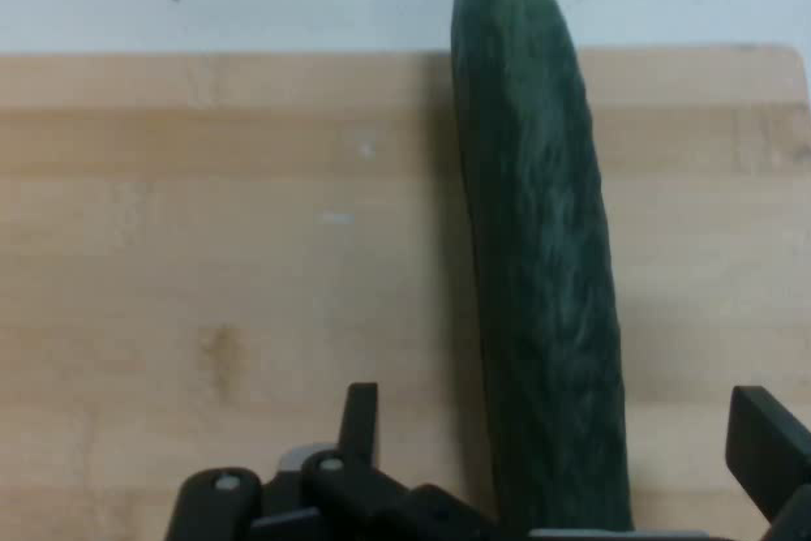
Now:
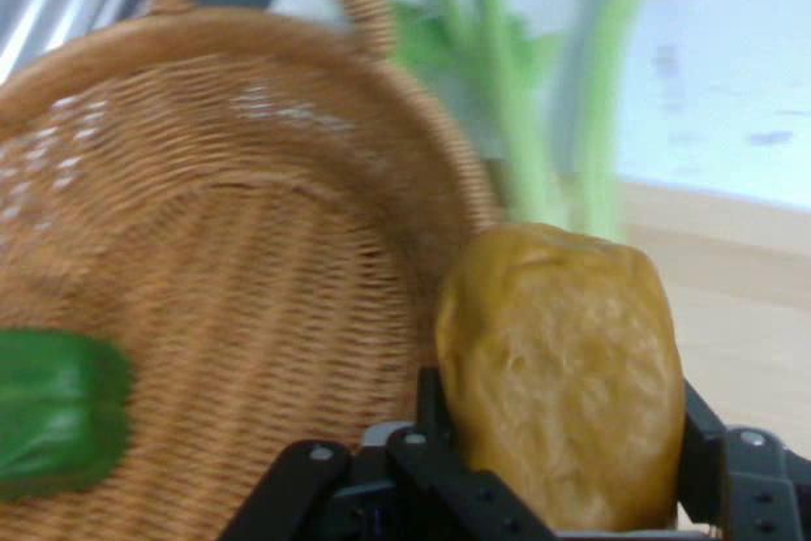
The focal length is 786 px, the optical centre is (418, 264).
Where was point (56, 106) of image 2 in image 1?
out of view
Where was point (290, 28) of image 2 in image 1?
out of view
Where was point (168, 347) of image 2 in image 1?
out of view
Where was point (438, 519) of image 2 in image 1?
on the gripper
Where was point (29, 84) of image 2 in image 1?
out of view
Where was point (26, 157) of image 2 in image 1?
out of view
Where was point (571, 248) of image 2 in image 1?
out of view
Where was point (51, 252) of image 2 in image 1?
out of view
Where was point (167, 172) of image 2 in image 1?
out of view
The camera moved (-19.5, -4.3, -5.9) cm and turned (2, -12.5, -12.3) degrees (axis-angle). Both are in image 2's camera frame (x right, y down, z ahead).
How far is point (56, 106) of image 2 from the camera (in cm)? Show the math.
Same point in image 1: out of view, so can't triangulate
Estimated depth ≈ 35.1 cm
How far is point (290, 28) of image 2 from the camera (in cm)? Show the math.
Same point in image 1: out of view, so can't triangulate
Estimated depth ≈ 33.3 cm
